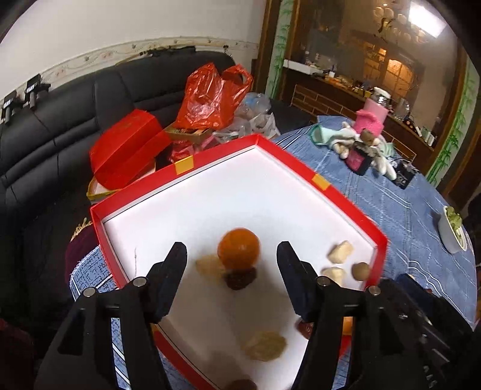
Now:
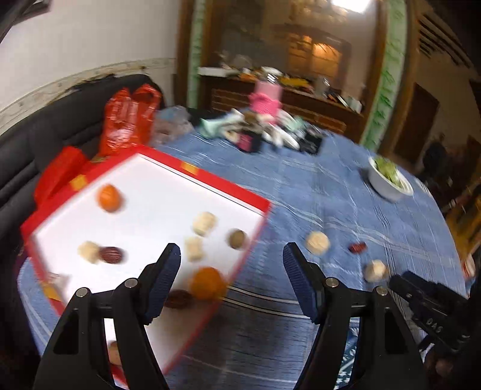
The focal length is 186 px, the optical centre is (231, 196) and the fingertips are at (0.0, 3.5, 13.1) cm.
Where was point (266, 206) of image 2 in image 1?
[384, 242]
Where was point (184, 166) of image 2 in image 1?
[314, 178]
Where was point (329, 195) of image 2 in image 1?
[414, 235]
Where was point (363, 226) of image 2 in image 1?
[431, 273]
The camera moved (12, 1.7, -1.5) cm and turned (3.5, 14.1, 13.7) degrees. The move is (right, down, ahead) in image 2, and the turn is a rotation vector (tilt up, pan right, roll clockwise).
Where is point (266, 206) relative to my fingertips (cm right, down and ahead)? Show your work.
In image 1: (384, 242)
Lens distortion: too large to triangulate
Depth ≈ 24.6 cm
Right of the camera = (x − centre x) × depth ÷ focal length = (266 − 231) × 24.6 ÷ 186 = 4.6 cm
Down from the camera = (y − centre y) × depth ÷ focal length = (206 − 196) × 24.6 ÷ 186 = 1.3 cm
Offset = (right, down, depth) − fingertips = (4.6, 1.3, 24.6) − (0.0, 3.5, 13.1) = (4.6, -2.2, 11.5) cm
Would the fingertips close on that exact spot? no
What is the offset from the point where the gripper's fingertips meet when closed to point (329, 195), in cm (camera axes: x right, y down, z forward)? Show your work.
In image 1: (414, 235)
Lens distortion: too large to triangulate
Depth ≈ 31.1 cm
Right of the camera ≈ 18.0 cm
Down from the camera ≈ -0.3 cm
Offset = (right, down, depth) − fingertips = (18.0, -0.3, 31.1) − (0.0, 3.5, 13.1) = (18.0, -3.8, 18.0) cm
Would the fingertips close on that exact spot? no
